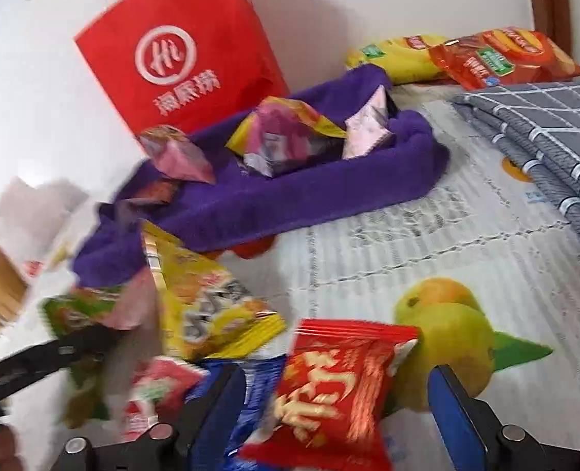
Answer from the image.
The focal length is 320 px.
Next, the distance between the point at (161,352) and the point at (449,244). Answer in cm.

approx 18.2 centimeters

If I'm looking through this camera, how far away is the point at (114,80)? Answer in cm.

It's 36.4 centimeters away.

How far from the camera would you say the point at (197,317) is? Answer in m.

Depth: 0.146 meters.

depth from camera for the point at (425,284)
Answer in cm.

That's 14.2 centimeters.

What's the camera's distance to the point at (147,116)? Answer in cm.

Looks like 40.8 centimeters.

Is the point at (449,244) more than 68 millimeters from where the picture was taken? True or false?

True.

